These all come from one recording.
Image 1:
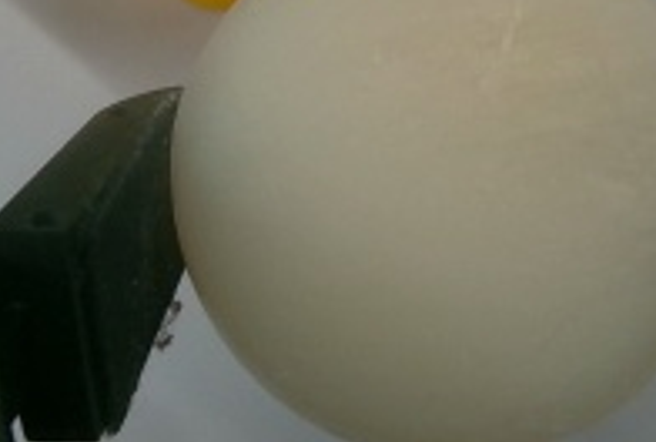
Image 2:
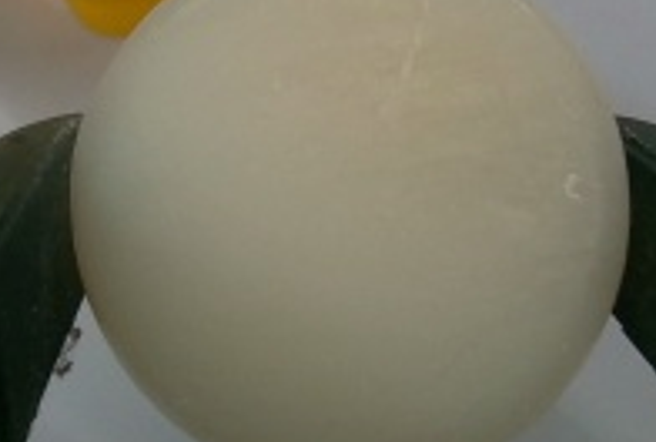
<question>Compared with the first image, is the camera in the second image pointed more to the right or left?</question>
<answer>right</answer>
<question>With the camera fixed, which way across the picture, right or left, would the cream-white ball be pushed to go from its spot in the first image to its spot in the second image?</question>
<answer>left</answer>
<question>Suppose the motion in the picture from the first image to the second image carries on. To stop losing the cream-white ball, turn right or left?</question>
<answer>left</answer>
